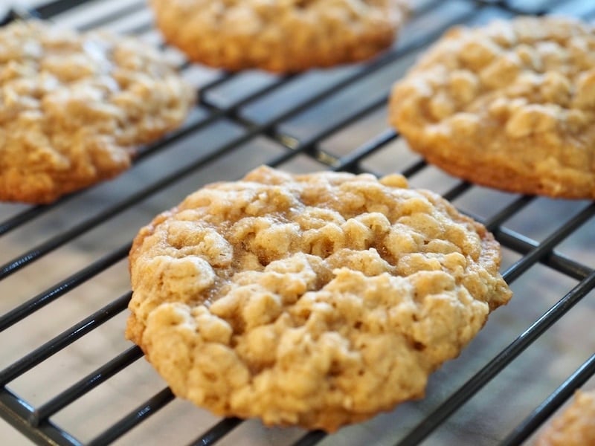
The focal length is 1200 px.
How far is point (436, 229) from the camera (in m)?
0.26
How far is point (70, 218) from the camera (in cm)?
31.2
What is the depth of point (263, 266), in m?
0.25
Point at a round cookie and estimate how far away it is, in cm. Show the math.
Location: (308, 295)
Endpoints: (129, 307), (501, 280)
Size in the image = √((501 - 129)² + (307 - 280)²) = 373 px
Physical size ≈ 7.5 cm
Depth = focal length · physical size / size in the image = 1200 · 7.5 / 373 = 24.1 cm
